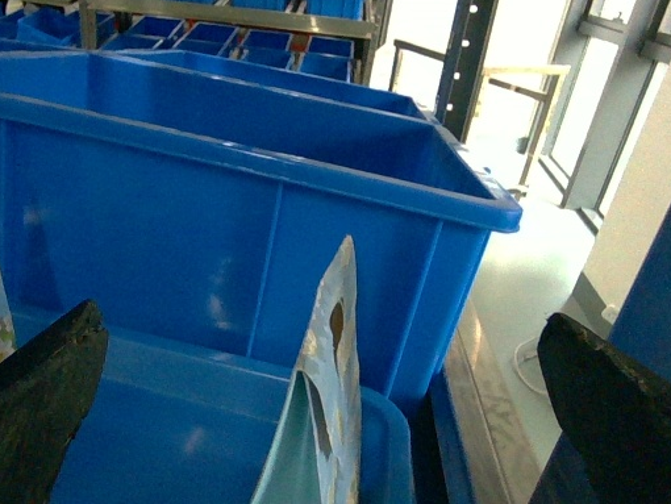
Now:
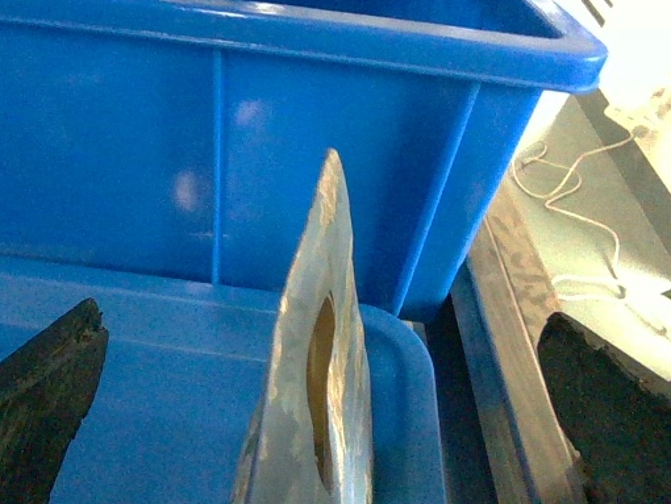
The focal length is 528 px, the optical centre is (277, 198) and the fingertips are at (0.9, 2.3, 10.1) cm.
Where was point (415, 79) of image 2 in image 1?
[402, 216]
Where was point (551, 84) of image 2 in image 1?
[487, 226]
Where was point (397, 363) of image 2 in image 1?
[383, 430]
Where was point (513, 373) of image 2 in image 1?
[473, 447]
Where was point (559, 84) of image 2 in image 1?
[492, 226]
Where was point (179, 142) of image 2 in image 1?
[240, 247]
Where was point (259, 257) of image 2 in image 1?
[286, 344]
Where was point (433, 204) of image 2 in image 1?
[414, 305]
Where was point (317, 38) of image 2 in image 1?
[342, 182]
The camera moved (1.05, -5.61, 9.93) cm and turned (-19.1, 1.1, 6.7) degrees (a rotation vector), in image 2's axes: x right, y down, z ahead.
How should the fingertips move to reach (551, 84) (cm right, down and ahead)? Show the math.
Same point in image 1: (487, 226)
Lens distortion: small
Without the rotation = (487, 226) rotated by (19.1, -1.1, -6.7) degrees = (476, 21)
Parallax in x = 476 - 551 = -75 px
Pixels from centre = 476 - 277 = 199 px
Depth = (focal length * move right - pixels from centre * move ahead) / parallax = (528 * 1.05 - 199 * 9.93) / (-75) = (554.4 - 1976.07) / (-75) = -1421.67 / (-75) = 19.0 cm
Right of the camera = (x - centre x) * depth / focal length = (551 - 277) * 19.0 / 528 = 9.9 cm
Down from the camera = (y - centre y) * depth / focal length = (84 - 198) * 19.0 / 528 = -4.1 cm
Offset = (right, down, depth) - fingertips = (9.9, -4.1, 19.0) - (0.9, 2.3, 10.1) = (9.0, -6.4, 8.9) cm
Would the fingertips close on that exact spot? no
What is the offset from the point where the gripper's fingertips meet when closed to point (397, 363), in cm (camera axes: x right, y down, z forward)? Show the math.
Same point in image 1: (383, 430)
Lens distortion: small
Without the rotation = (383, 430) rotated by (19.1, -1.1, -6.7) degrees = (379, 229)
Parallax in y = 229 - 363 = -134 px
Pixels from centre = 229 - 198 = 31 px
Depth = (focal length * move down - pixels from centre * move ahead) / parallax = (528 * (-5.61) - 31 * 9.93) / (-134) = (-2962.08 - 307.83) / (-134) = -3269.91 / (-134) = 24.4 cm
Right of the camera = (x - centre x) * depth / focal length = (397 - 277) * 24.4 / 528 = 5.5 cm
Down from the camera = (y - centre y) * depth / focal length = (363 - 198) * 24.4 / 528 = 7.6 cm
Offset = (right, down, depth) - fingertips = (5.5, 7.6, 24.4) - (0.9, 2.3, 10.1) = (4.6, 5.3, 14.3) cm
Would the fingertips close on that exact spot? no
